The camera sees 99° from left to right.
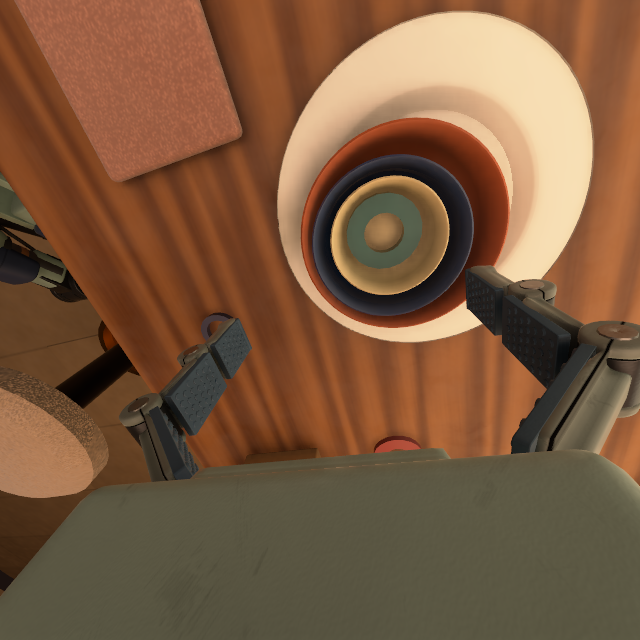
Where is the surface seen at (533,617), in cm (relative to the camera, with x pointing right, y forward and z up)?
(2.0, 2.6, -2.8)

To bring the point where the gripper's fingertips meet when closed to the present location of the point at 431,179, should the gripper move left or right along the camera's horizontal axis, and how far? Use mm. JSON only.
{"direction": "right", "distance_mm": 76}

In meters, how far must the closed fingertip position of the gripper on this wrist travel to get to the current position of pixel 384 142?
0.150

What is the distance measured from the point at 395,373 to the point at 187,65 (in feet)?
1.253

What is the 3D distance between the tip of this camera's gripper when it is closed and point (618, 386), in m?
0.118

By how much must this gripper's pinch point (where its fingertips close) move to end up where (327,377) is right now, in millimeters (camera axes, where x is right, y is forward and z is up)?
(-6, 213, -85)

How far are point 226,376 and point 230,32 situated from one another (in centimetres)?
28.2

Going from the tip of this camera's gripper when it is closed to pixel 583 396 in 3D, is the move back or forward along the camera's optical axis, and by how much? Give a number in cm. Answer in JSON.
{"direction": "back", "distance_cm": 10.2}

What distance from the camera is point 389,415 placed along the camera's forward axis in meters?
0.403

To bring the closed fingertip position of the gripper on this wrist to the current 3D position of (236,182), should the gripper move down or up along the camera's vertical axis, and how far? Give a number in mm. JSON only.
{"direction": "up", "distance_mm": 137}

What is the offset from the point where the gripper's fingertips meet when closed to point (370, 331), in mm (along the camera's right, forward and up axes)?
(43, 153, -18)

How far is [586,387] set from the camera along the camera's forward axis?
6.7 cm

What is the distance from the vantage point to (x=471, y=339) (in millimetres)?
333

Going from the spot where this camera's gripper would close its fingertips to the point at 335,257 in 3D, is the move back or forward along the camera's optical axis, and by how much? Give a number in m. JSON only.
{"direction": "forward", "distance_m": 0.077}

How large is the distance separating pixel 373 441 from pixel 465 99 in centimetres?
42.8

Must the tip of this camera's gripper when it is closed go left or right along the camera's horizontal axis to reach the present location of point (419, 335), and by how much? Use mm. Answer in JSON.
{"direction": "right", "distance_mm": 100}

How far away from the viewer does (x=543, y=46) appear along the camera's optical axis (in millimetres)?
200

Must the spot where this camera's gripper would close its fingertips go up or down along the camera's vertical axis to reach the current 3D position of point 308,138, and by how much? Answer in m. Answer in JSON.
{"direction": "up", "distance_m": 0.156}

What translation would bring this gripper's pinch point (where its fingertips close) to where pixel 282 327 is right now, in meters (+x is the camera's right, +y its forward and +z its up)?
(-0.065, 0.183, -0.014)

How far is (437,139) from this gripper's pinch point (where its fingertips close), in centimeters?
15.9
